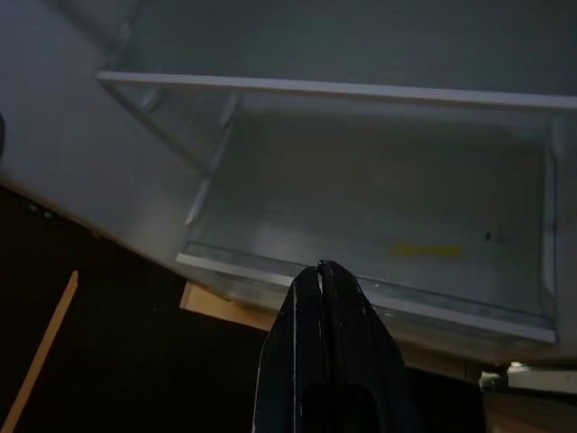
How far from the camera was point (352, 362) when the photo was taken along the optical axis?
6.9 centimetres

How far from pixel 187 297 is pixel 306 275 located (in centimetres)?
76.7

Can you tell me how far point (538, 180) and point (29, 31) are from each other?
53.1 centimetres

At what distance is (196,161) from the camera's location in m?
0.51

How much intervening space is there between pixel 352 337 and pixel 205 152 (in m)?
0.49

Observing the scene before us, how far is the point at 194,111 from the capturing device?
0.49 meters

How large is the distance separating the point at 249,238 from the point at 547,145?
0.38 meters

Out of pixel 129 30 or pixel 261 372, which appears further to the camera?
pixel 129 30

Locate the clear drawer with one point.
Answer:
(379, 207)

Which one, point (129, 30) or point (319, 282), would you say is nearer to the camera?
point (319, 282)

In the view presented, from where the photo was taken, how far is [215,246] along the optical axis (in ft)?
1.62

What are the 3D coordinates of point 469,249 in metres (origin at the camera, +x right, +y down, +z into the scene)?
(0.215, 0.046, 0.433)

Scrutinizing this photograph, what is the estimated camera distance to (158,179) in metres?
0.45

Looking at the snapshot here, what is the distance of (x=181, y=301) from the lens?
0.81 metres

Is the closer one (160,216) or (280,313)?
(280,313)

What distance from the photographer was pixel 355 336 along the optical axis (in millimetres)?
75

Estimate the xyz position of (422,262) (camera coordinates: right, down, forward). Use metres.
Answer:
(0.160, 0.062, 0.437)

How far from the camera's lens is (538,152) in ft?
1.45
